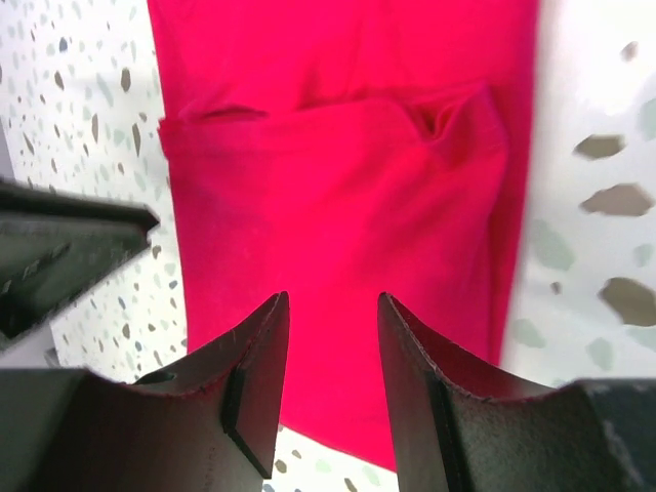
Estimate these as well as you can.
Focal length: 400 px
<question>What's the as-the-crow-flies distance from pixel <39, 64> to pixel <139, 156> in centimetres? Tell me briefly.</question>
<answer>roughly 19 centimeters</answer>
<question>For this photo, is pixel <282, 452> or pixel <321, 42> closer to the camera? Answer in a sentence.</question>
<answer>Pixel <321, 42> is in front.</answer>
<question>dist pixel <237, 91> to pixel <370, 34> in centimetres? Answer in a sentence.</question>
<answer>I'd say 8 centimeters.</answer>
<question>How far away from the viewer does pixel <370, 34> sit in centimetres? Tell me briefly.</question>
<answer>Maybe 17 centimeters.</answer>
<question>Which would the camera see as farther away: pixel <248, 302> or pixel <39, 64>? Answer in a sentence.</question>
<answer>Pixel <39, 64> is further.</answer>
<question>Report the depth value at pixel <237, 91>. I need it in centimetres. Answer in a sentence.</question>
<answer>I'd say 22 centimeters.</answer>
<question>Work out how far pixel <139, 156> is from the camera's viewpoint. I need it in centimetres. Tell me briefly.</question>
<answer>Estimated at 33 centimeters.</answer>
